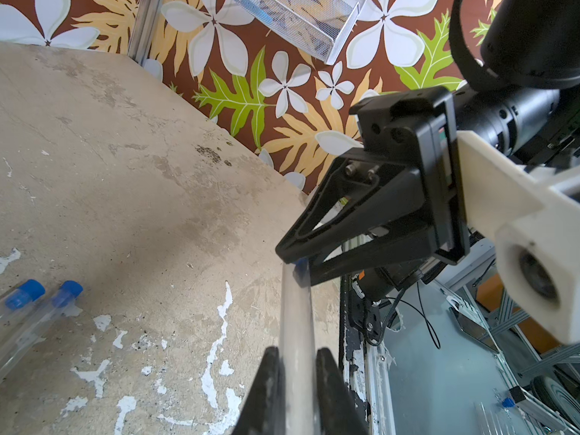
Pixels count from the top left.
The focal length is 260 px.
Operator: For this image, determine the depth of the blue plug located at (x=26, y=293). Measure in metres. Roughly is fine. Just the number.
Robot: 0.22
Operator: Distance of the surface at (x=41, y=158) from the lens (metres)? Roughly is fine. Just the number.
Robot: 0.33
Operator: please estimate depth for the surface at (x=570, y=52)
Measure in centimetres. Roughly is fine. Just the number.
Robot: 12
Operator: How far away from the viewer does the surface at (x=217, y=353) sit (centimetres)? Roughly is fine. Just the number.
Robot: 29
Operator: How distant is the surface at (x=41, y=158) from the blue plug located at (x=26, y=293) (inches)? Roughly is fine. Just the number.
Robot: 7
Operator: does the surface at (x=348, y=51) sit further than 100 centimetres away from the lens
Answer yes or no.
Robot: No
